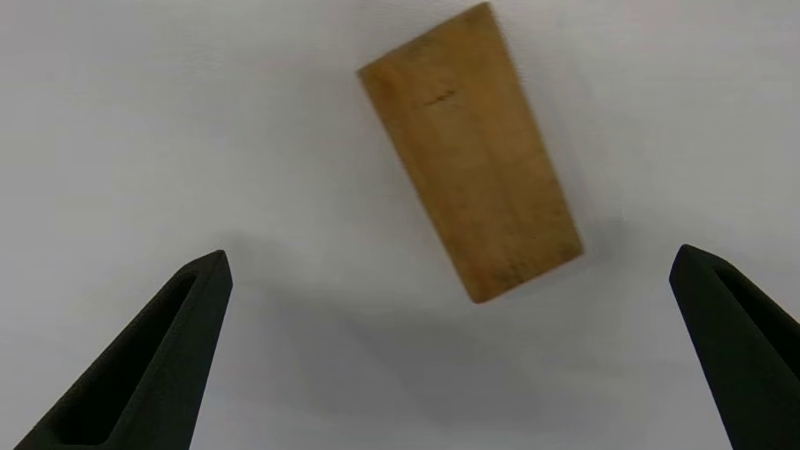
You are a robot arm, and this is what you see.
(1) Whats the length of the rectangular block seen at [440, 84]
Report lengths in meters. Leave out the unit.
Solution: 0.066
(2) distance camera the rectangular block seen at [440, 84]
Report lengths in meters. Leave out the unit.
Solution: 0.131
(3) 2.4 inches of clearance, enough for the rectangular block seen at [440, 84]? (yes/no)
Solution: Yes
